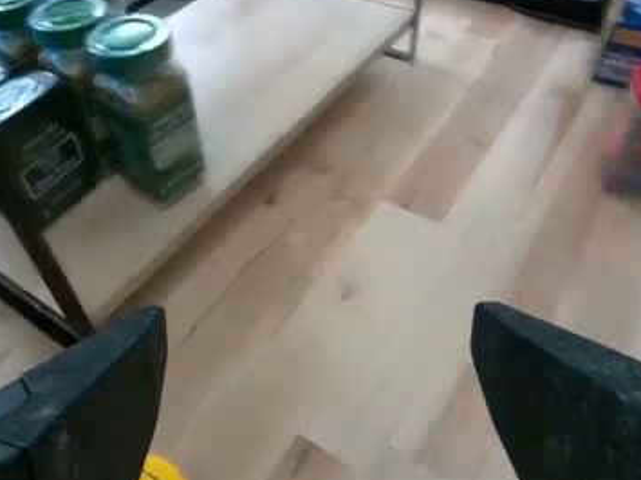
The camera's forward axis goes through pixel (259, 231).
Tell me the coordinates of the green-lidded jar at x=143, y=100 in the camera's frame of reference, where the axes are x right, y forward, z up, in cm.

[-6.2, 31.5, 7.0]

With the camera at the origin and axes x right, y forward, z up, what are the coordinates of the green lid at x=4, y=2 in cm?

[-15.3, 34.9, 13.7]

